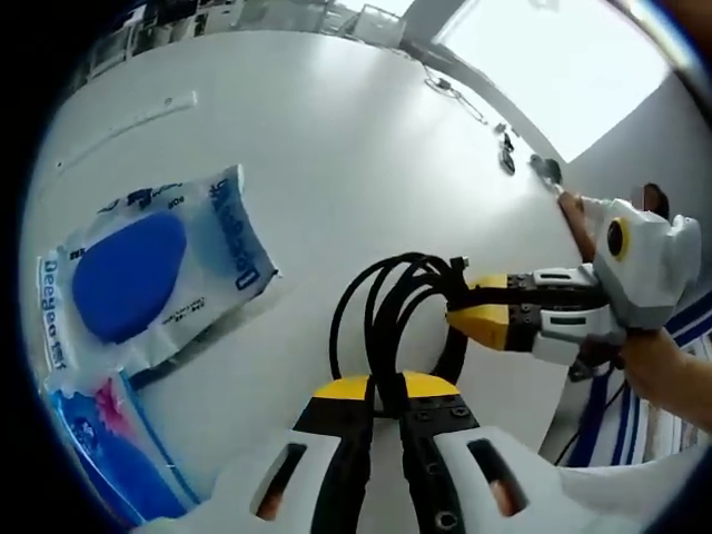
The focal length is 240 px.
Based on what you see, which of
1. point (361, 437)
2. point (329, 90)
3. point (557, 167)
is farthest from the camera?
point (557, 167)

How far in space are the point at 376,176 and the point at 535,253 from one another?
309 mm

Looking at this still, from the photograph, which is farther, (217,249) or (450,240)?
(450,240)

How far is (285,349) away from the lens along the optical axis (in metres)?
0.125

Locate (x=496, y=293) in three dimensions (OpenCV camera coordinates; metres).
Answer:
(0.088, 0.014, 0.161)

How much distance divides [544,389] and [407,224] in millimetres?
269

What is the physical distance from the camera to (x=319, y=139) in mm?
213

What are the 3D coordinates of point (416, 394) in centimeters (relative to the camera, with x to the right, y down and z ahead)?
(1.5, 4.7, 8.4)

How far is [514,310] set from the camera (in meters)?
0.133

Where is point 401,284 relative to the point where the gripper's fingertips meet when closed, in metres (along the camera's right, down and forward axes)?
(0.016, -0.045, 0.018)

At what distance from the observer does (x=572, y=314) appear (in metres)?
0.112

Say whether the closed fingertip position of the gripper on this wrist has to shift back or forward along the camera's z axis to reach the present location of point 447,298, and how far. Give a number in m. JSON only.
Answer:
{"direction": "forward", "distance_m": 0.038}

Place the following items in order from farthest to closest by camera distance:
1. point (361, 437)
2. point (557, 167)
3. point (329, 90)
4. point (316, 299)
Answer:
point (557, 167) → point (329, 90) → point (316, 299) → point (361, 437)

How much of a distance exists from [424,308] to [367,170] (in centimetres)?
14.5

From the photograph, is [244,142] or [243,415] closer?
[243,415]

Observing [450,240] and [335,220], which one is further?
[450,240]

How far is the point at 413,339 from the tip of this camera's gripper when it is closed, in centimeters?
5.1

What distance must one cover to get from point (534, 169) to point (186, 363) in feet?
3.546

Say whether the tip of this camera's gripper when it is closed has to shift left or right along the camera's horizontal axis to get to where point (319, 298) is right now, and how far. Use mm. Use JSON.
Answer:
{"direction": "left", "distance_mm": 36}

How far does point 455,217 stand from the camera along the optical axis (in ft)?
0.850

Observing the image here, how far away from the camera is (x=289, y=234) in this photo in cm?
15.6

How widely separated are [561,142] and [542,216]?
1.559m

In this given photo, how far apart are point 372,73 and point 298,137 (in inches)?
15.01

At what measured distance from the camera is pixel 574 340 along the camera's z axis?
10.2 cm

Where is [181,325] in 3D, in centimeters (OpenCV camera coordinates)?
(-10.5, 2.7, 9.1)

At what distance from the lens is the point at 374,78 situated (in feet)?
1.257

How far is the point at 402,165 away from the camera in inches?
10.06
